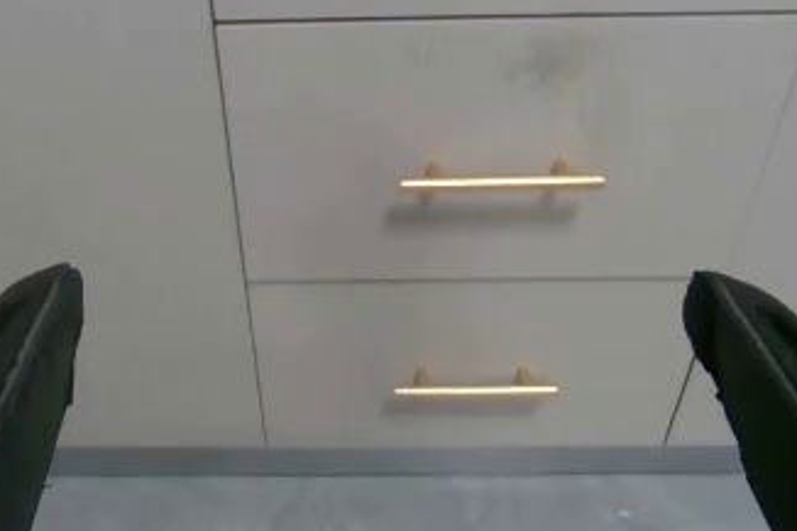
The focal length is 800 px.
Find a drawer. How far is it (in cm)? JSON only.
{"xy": [636, 96], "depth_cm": 60.9}
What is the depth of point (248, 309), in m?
0.75
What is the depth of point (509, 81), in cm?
60.0
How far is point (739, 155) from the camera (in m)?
0.65
